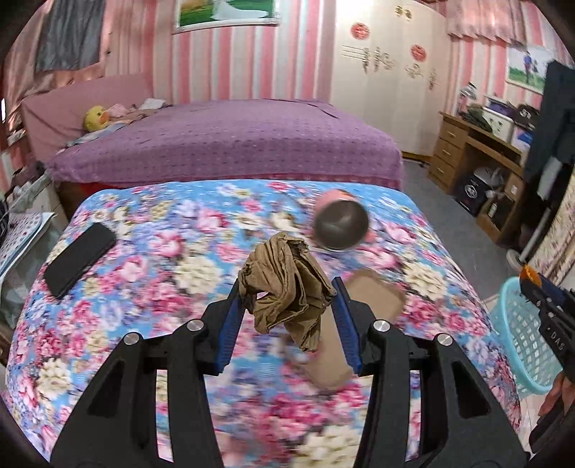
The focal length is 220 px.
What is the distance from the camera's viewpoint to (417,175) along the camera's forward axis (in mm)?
1984

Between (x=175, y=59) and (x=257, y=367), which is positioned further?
(x=175, y=59)

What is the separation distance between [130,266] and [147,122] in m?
1.542

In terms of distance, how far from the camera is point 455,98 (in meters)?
1.822

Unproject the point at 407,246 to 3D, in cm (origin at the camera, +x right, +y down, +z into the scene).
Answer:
(18.3, 2.6, 30.3)

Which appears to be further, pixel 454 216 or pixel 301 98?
pixel 301 98

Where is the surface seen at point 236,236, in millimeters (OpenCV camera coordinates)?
(-72, 10, 308)

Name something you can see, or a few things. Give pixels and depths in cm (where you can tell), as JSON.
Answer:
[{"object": "black phone", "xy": [81, 262]}, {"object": "crumpled brown paper wad", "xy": [285, 284], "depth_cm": 9.5}, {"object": "flowered bed", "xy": [161, 252], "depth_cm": 27.4}]

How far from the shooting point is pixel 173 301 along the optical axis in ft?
0.720

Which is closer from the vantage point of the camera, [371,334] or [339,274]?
[371,334]

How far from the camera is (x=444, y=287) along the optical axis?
24.0 cm

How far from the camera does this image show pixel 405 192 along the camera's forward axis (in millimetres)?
1635

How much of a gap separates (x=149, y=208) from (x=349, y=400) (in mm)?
404

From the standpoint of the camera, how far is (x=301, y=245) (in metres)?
0.114

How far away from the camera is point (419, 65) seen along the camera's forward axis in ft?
5.551

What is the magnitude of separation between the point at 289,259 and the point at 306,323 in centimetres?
3.3

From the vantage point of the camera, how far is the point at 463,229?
1.268 metres

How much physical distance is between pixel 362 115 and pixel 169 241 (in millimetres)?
2404
